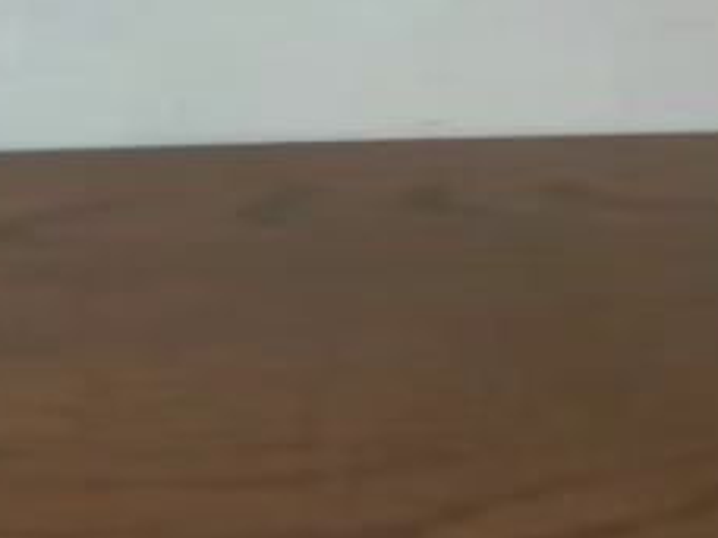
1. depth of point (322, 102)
60.7 cm
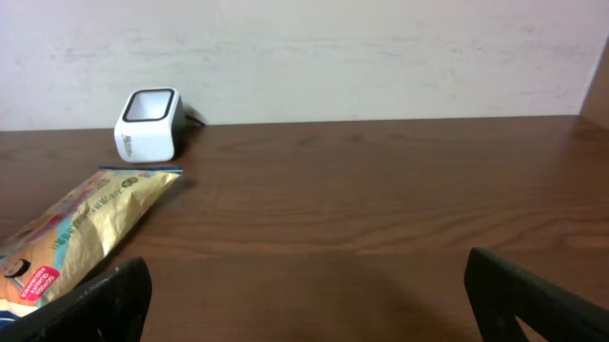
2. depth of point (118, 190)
34.3 cm
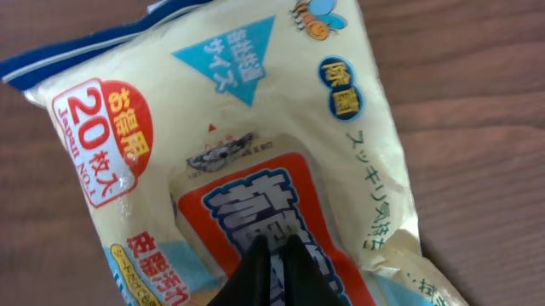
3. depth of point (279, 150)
9.6 cm
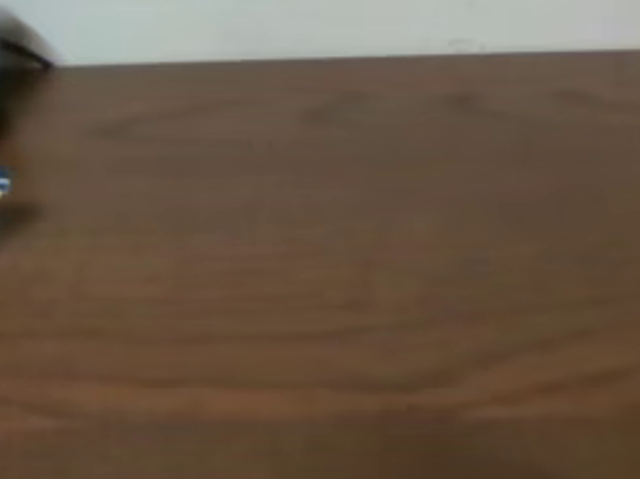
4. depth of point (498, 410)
32.2 cm
